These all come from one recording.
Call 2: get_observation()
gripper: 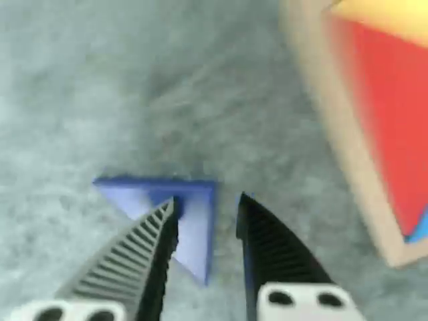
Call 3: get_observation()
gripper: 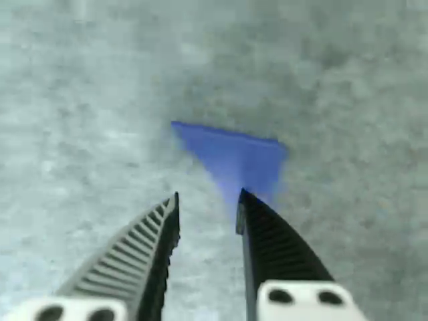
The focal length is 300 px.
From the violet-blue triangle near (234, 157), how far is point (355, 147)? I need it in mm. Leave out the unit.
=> 54
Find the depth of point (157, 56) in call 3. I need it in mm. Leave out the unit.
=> 118
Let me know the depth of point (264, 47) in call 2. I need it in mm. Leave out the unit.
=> 106
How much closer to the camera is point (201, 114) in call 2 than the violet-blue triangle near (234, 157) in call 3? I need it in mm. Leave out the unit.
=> 21
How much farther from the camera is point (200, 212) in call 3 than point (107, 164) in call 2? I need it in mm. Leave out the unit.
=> 25
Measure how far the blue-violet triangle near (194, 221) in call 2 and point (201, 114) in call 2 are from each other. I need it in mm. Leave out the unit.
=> 44
